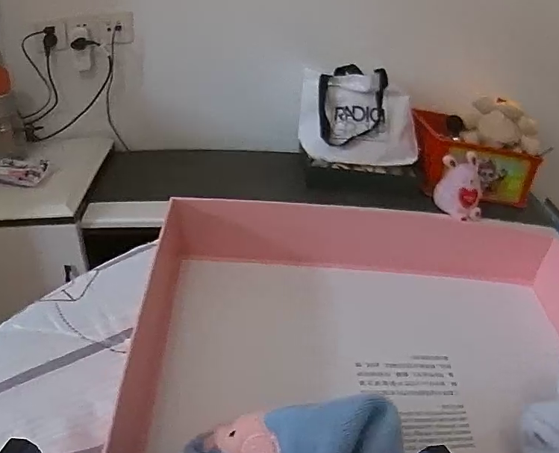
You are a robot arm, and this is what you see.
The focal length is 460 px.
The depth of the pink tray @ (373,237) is 12.1 in.
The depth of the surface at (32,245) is 34.0 in.
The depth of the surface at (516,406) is 8.9 in.
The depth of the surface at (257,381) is 8.9 in.
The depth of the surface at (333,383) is 9.0 in.
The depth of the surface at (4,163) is 39.5 in.
